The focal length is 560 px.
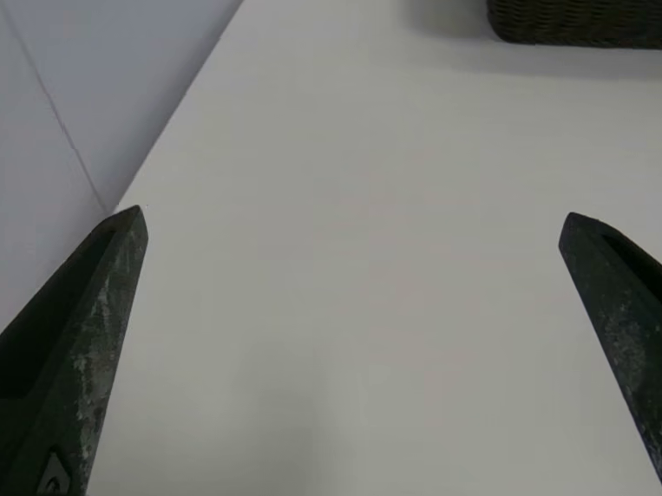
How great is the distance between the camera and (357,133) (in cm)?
42.7

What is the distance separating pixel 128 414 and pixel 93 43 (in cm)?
23.9

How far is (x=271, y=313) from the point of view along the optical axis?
0.326 m

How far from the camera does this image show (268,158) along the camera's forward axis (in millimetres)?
415

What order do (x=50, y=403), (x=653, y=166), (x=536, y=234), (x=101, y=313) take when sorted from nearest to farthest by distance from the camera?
(x=50, y=403) → (x=101, y=313) → (x=536, y=234) → (x=653, y=166)

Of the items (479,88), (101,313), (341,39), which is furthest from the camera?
(341,39)

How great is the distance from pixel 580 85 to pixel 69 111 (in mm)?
381

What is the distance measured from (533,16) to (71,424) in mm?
484

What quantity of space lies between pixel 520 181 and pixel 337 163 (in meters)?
0.126

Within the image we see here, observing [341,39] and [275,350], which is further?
[341,39]

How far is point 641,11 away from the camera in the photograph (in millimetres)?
444

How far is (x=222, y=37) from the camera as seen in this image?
1.750ft

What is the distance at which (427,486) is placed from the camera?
258mm

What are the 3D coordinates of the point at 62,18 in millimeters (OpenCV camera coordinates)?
(-162, -138, 328)

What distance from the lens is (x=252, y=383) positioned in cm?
29.7

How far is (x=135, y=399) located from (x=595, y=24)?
1.467ft

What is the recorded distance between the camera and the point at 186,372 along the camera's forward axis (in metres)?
0.303

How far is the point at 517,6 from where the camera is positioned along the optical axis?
1.494ft

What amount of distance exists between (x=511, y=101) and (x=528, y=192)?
101mm

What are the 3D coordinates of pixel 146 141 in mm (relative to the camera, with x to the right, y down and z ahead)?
(-150, -86, 448)

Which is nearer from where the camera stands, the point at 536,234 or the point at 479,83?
the point at 536,234

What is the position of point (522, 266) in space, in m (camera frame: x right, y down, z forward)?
(0.114, 0.011, 0.337)

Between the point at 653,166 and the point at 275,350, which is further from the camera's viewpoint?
the point at 653,166
